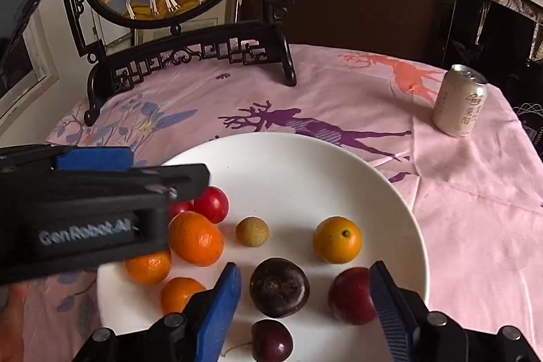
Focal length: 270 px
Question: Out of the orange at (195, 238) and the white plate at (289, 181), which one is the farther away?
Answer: The white plate lies farther out.

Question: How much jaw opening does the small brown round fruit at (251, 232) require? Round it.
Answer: It measures about 3 centimeters.

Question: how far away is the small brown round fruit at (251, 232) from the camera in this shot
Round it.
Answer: Maybe 20 centimeters.

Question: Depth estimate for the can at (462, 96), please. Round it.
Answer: It's 28 centimeters away.

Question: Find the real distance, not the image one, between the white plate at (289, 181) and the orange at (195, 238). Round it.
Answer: ~11 centimeters

